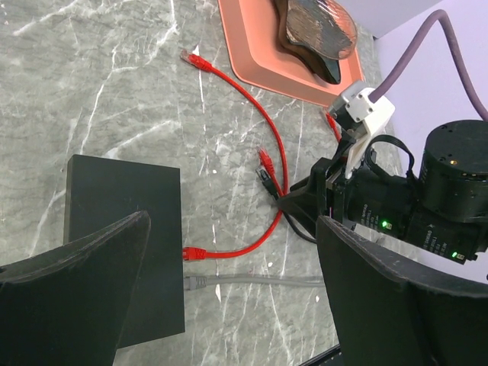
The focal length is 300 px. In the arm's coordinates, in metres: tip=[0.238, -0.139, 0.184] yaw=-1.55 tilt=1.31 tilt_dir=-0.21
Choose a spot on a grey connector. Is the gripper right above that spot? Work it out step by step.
Grey connector: pixel (197, 283)
Where the gripper would land: (114, 250)
Error right in the picture ≈ 0.081 m
Error up in the picture ≈ -0.027 m
Picture right, in the arm's axes = (cos(yaw), sin(yaw)) = (cos(-1.55), sin(-1.55)) = (0.021, -1.000)
Picture up, in the arm's axes = (-sin(yaw), cos(yaw)) = (1.000, 0.021)
Move = error right · picture right + error up · picture up = 0.081 · (0.021, -1.000) + (-0.027) · (1.000, 0.021) = (-0.025, -0.082) m
Goal = tip + move = (0.238, -0.139) + (-0.025, -0.082) = (0.213, -0.221) m
Length of the move = √((-0.025)² + (-0.082)²) = 0.086 m
Lined up (within 0.02 m)? 0.086 ≥ 0.02, so no
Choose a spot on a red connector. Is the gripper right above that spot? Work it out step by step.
Red connector: pixel (193, 253)
Where the gripper would land: (114, 250)
Error right in the picture ≈ 0.073 m
Error up in the picture ≈ 0.002 m
Picture right, in the arm's axes = (cos(yaw), sin(yaw)) = (cos(-1.55), sin(-1.55)) = (0.021, -1.000)
Picture up, in the arm's axes = (-sin(yaw), cos(yaw)) = (1.000, 0.021)
Move = error right · picture right + error up · picture up = 0.073 · (0.021, -1.000) + 0.002 · (1.000, 0.021) = (0.004, -0.073) m
Goal = tip + move = (0.238, -0.139) + (0.004, -0.073) = (0.242, -0.212) m
Length of the move = √(0.004² + (-0.073)²) = 0.073 m
Lined up (within 0.02 m)? 0.073 ≥ 0.02, so no
